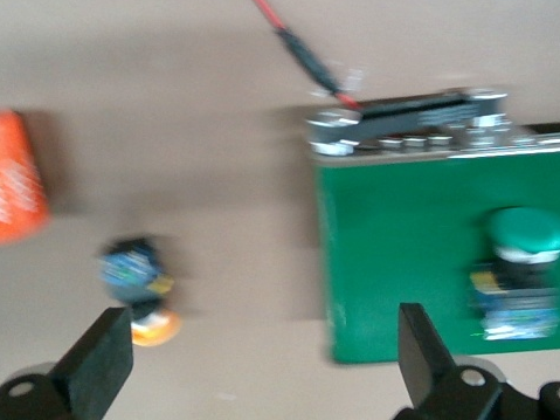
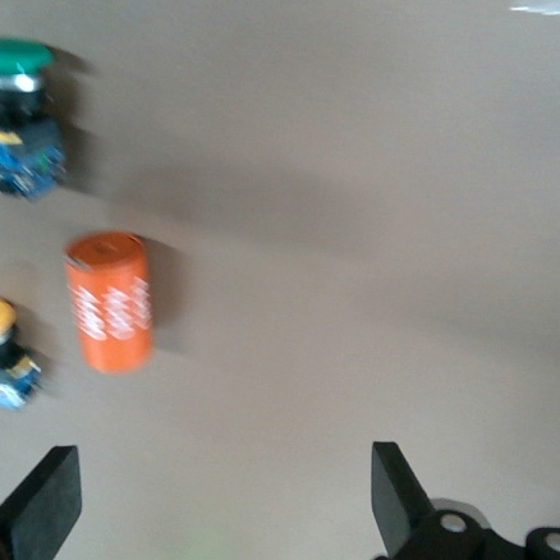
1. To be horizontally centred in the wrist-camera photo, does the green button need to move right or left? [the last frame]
Right
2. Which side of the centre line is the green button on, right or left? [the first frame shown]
Right
